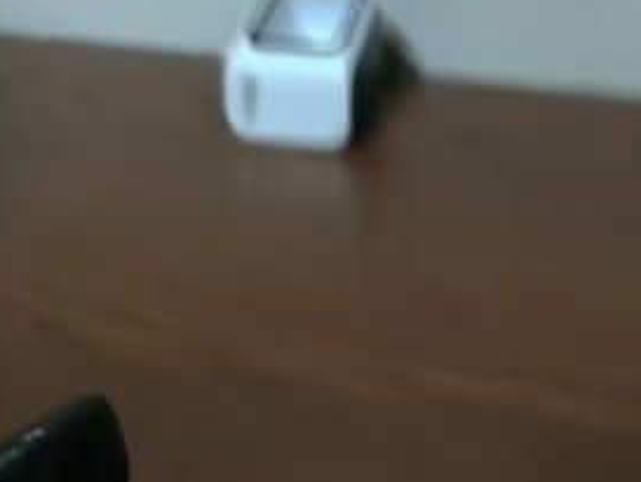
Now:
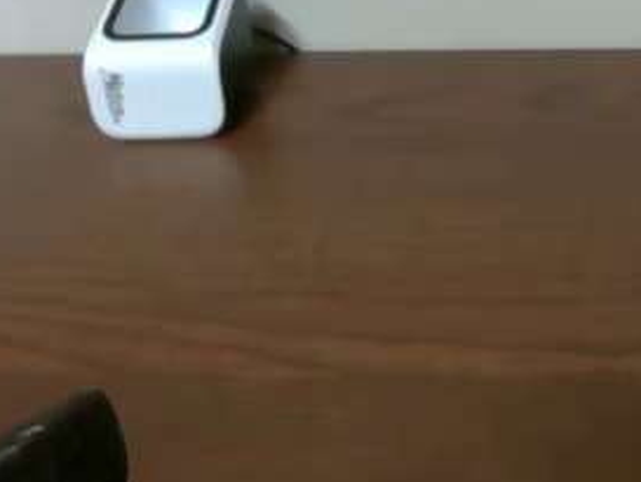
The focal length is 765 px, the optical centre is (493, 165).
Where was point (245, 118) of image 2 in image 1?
[366, 137]
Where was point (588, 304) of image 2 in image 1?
out of view
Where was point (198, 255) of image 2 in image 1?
[314, 267]
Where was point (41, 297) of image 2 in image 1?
[167, 288]
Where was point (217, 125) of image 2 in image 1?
[342, 143]
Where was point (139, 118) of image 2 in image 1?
[271, 127]
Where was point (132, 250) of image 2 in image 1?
[253, 254]
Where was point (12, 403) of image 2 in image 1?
[137, 388]
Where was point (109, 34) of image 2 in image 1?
[251, 43]
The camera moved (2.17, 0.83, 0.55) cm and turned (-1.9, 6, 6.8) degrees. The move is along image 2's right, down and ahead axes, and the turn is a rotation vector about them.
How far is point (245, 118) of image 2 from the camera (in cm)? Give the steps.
In image 1: (366, 137)
Lens distortion: small
With the camera's turn undone = (366, 137) rotated by (1.9, -6, -6.8) degrees = (278, 131)
Disparity in x = 278 - 245 = 33 px
Pixels from centre = 278 - 493 = -215 px
Depth = (focal length * move right - pixels from centre * move ahead) / disparity = (765 * 2.17 - (-215) * 0.55) / 33 = (1660.05 - (-118.25)) / 33 = 1778.3 / 33 = 53.9 cm
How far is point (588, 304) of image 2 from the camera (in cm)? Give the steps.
In image 1: out of view, so can't triangulate
Estimated depth: about 36.3 cm
